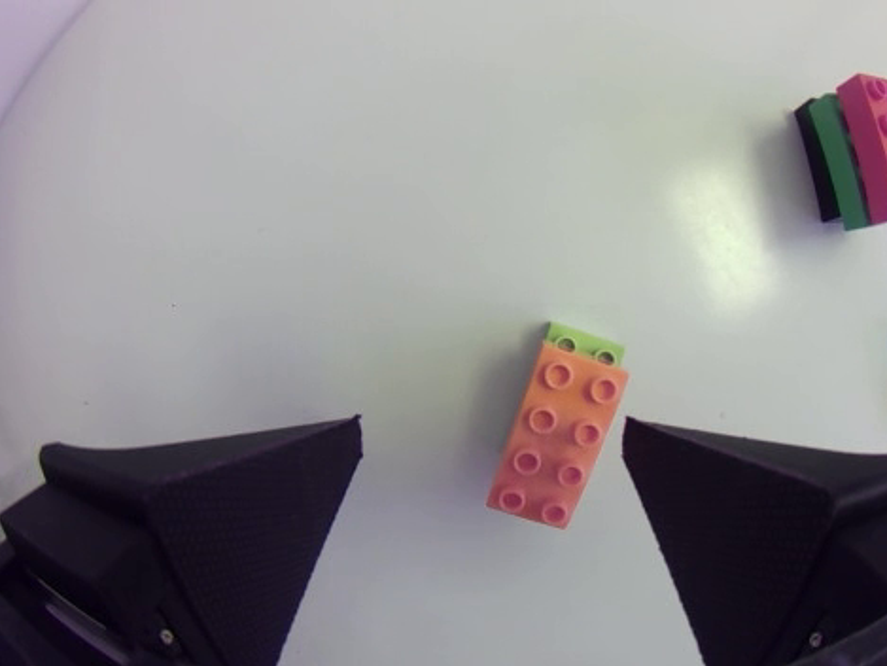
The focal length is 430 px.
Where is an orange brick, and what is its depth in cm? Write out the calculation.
Pixel: (558, 432)
Endpoints: (518, 412), (601, 443)
Size in the image = sqrt((601 - 518)^2 + (443 - 412)^2) = 89 px
Real size: about 3.0 cm
Distance from the camera = focal length * real size / size in the image = 430 * 3.0 / 89 = 14.5 cm
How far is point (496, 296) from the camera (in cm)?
18.5
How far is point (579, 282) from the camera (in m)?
0.182
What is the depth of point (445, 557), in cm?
18.9
